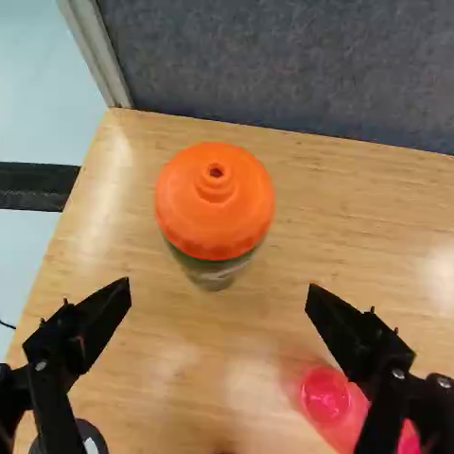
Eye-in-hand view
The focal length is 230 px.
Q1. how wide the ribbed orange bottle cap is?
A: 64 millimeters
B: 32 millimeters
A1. A

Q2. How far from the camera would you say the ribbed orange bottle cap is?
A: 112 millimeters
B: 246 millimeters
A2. A

